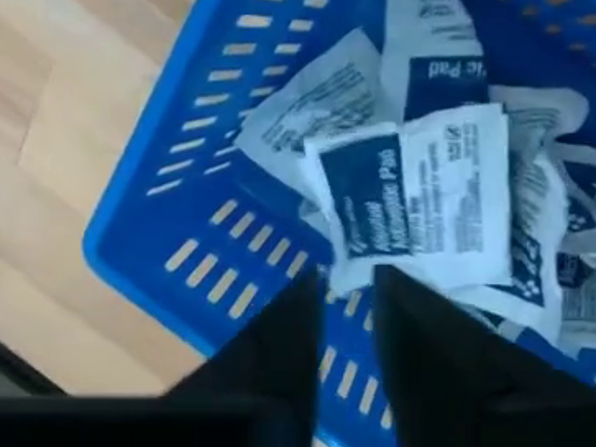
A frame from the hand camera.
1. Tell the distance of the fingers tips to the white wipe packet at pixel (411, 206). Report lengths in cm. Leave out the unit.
2.9
